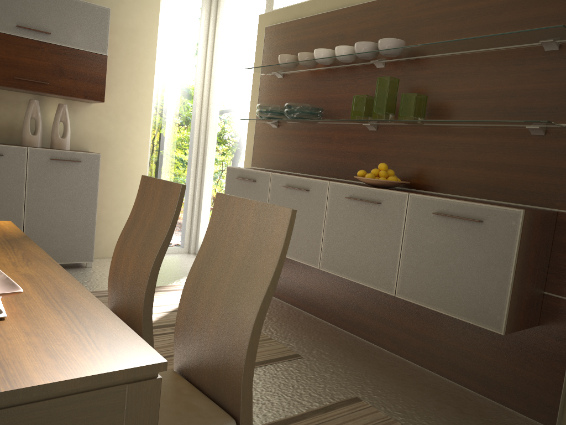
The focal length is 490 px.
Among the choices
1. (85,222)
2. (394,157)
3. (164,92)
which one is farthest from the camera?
(164,92)

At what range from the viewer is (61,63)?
397 cm

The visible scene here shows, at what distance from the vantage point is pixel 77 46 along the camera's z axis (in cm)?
402

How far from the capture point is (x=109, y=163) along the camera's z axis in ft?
15.3

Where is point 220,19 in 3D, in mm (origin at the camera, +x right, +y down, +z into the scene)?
(-657, -2024, 5136)

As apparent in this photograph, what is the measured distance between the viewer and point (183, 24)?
16.5ft

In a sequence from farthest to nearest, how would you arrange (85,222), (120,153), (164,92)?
(164,92), (120,153), (85,222)

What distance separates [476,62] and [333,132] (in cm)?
114

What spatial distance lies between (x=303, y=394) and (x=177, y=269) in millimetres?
2523

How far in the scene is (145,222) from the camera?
6.00ft

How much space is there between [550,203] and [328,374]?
4.72 feet

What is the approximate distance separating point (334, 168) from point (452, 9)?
127cm

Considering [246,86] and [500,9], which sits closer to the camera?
[500,9]

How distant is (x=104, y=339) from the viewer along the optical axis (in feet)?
2.85

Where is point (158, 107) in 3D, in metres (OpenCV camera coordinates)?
(-1.27, -1.07, 5.00)

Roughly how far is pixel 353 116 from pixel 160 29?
2718 millimetres

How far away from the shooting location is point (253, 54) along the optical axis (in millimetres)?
4652

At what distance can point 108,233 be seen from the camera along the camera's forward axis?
476 cm

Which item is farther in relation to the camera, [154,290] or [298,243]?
[298,243]

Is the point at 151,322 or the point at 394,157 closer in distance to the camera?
the point at 151,322

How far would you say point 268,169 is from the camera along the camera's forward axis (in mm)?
4162

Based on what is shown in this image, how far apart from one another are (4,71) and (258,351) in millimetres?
2862

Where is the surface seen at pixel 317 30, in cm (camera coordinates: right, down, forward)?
(26, -138, 372)
